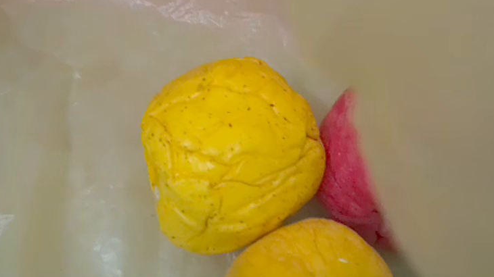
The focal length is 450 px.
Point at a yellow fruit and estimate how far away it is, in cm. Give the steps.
Position in the image: (227, 127)
Edges: (148, 175), (318, 133)
Size in the image = √((318 - 148)² + (175 - 133)²) = 175 px
Actual size ≈ 6.4 cm
Distance from the camera = focal length × actual size / size in the image = 450 × 6.4 / 175 = 16.5 cm
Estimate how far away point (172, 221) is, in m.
0.166
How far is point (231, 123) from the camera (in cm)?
16.1
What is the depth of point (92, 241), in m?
0.196
